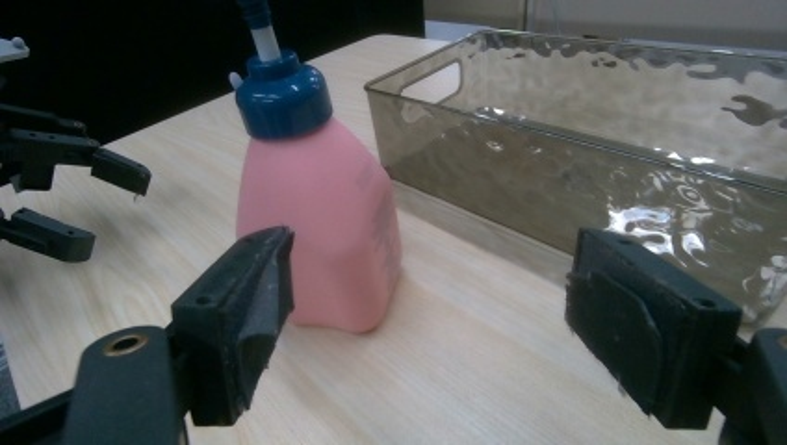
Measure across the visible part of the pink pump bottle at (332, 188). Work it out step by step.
Actual span ≈ 7.1 cm
Endpoints: (240, 188), (390, 188)
Span in the image = 390 − 240 = 150 px
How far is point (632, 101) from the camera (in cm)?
31.2
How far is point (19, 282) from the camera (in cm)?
29.3
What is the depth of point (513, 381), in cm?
18.9
